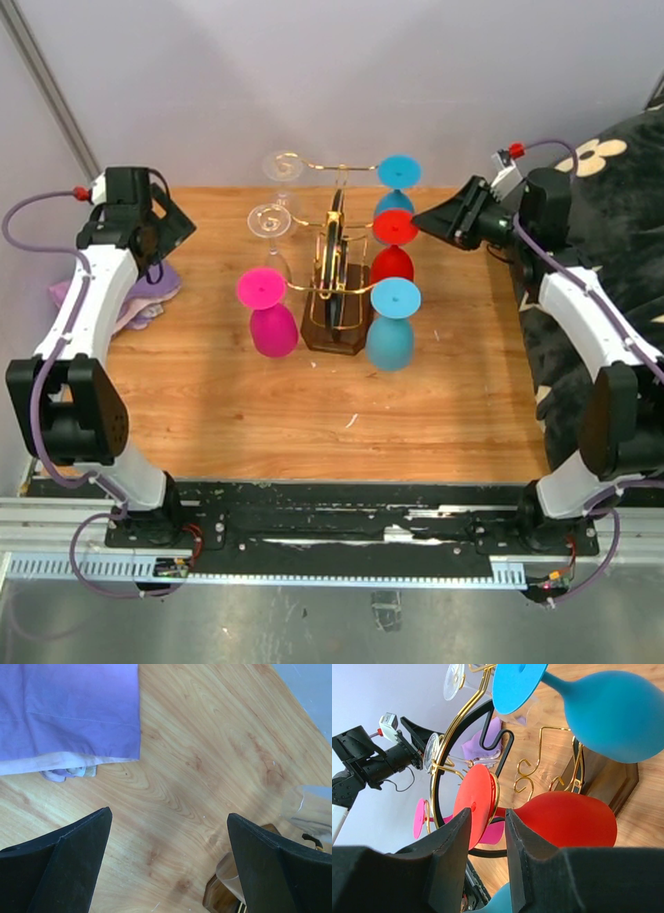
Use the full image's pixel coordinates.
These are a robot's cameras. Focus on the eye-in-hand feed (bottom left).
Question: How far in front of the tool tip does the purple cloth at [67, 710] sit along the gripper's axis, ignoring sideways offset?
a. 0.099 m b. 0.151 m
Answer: b.

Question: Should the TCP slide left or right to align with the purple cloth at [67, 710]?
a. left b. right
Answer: a.

